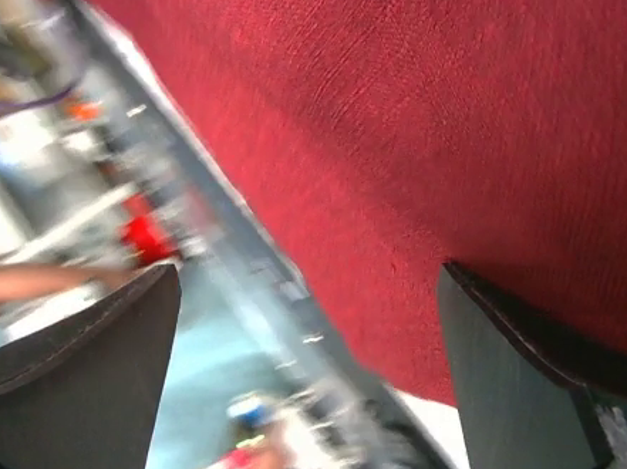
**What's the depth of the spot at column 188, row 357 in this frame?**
1061 mm

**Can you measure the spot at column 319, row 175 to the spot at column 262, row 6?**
54 mm

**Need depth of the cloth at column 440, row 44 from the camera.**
98 mm

